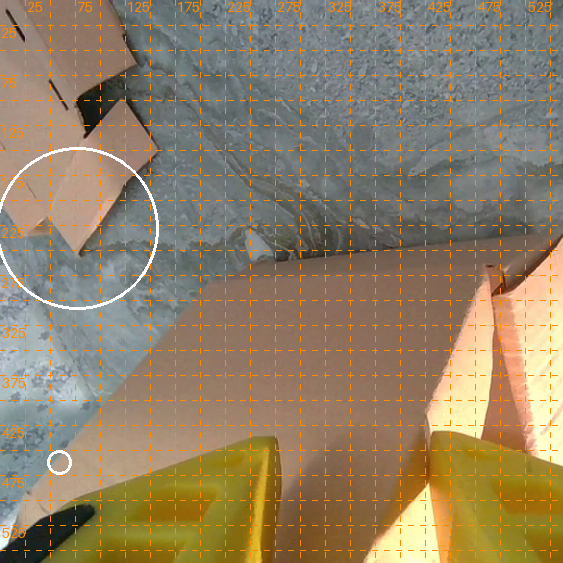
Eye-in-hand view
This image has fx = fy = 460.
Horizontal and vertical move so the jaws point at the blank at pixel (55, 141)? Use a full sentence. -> The gripper is lined up with the blank at pixel (55, 141) once it moves 8.0 inches left and 1.0 inches up.
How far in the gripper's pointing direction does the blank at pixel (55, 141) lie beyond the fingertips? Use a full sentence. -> Moving straight along its axis, the tool tip reaches the level of the blank at pixel (55, 141) after 10.0 inches.
